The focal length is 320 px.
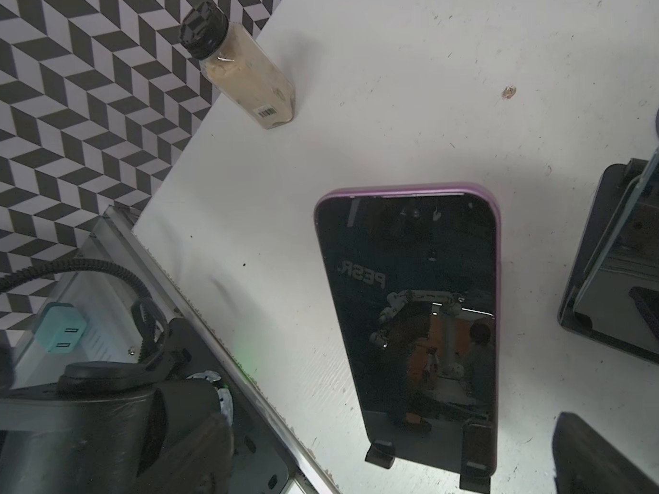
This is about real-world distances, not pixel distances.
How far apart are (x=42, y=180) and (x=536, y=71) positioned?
522 mm

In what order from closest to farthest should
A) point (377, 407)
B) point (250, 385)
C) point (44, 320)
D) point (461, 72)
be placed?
point (377, 407) < point (461, 72) < point (250, 385) < point (44, 320)

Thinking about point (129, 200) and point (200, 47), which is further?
point (129, 200)

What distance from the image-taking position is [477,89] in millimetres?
257

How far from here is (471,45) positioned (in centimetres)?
27.1

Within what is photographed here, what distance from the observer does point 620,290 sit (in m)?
0.13

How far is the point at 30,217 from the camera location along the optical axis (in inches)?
17.03

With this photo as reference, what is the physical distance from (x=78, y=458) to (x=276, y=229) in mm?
201

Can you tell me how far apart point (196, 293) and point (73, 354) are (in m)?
0.20

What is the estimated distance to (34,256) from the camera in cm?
45.7

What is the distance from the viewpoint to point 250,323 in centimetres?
32.1

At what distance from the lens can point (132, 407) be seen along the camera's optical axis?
211mm

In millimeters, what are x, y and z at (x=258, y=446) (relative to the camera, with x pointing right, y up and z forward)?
(-57, -157, 280)

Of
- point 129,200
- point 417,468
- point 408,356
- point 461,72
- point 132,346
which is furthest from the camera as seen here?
point 129,200

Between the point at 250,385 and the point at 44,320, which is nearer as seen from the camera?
the point at 250,385

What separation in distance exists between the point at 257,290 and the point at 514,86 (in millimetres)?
285

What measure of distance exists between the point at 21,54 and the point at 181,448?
1.422ft

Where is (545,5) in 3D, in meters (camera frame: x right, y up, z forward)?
(0.181, 0.191, 0.245)

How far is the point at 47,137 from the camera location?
404 mm

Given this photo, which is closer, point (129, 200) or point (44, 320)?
point (44, 320)

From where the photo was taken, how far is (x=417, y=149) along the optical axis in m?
0.27

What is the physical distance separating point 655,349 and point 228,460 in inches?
7.78

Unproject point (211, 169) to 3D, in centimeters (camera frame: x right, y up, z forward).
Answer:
(-13.4, 8.6, 40.8)
